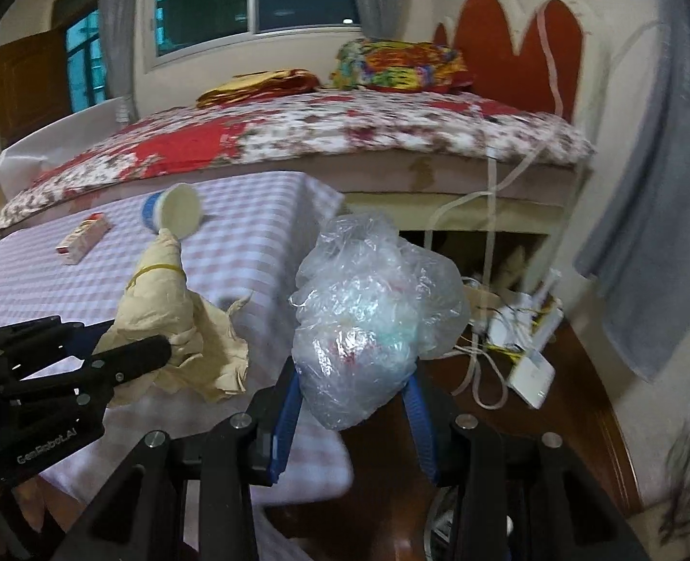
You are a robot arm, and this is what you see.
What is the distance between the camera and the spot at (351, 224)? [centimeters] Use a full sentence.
In camera coordinates, the spot at (351, 224) has a depth of 12.7 cm.
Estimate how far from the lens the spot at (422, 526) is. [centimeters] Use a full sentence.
Relative to the camera, the spot at (422, 526) sits at a depth of 40.1 cm.
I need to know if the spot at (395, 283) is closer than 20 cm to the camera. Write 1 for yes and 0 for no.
1
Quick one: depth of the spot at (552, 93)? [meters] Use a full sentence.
In camera coordinates, the spot at (552, 93) has a depth of 0.545 m.
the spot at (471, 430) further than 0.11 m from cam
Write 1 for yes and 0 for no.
0
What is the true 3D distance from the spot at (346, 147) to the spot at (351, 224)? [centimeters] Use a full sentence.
The distance of the spot at (346, 147) from the spot at (351, 224) is about 44.2 cm.
